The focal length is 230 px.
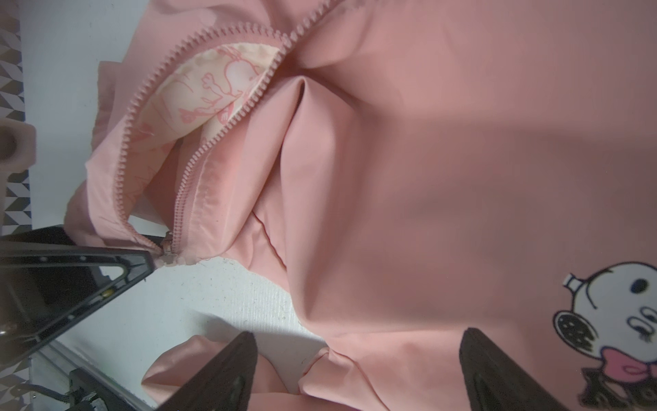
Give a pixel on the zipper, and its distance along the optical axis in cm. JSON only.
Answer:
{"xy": [122, 160], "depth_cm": 14.0}

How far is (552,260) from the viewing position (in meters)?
0.121

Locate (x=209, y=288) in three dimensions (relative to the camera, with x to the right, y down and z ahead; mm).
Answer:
(-150, 77, 252)

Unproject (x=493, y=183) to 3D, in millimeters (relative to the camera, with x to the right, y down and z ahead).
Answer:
(81, -16, 126)

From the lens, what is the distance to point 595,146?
0.363 feet

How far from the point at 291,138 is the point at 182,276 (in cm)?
24.1

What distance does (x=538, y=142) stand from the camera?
0.391ft

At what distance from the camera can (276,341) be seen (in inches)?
8.49

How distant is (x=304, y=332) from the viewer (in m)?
0.202

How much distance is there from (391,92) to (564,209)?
0.350 feet

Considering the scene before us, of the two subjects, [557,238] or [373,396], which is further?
[373,396]

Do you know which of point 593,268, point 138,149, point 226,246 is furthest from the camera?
point 226,246

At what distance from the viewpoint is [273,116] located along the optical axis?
130 mm

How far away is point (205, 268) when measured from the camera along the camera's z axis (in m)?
0.254

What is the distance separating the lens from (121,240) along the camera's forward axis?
0.171 metres

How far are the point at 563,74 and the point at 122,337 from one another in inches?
21.11

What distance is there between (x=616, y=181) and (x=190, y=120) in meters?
0.245
